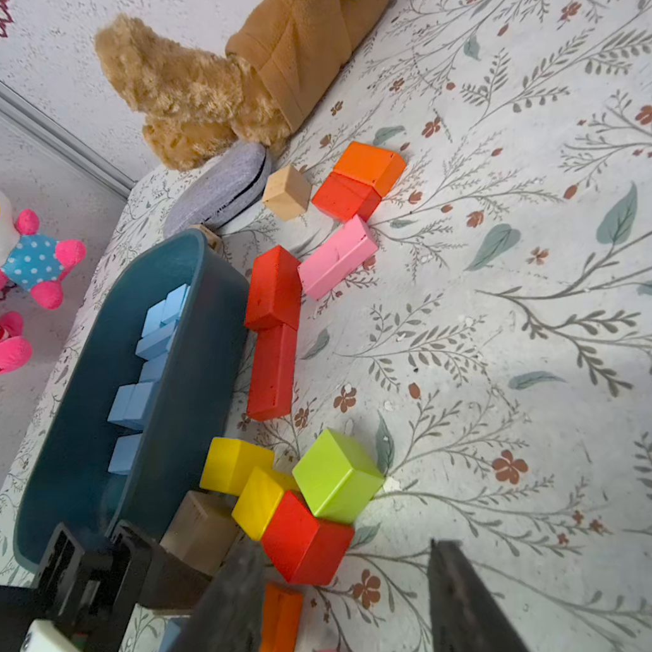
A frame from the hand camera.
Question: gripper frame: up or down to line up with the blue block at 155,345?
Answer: Down.

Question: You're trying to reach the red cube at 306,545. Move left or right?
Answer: Left.

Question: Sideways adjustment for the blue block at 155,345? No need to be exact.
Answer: 18 centimeters to the left.

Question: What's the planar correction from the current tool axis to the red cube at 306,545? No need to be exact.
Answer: 2 centimeters to the left, 9 centimeters down.

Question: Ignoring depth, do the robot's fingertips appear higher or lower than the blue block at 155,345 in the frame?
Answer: Lower.

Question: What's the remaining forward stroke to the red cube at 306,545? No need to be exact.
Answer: 7 centimeters.

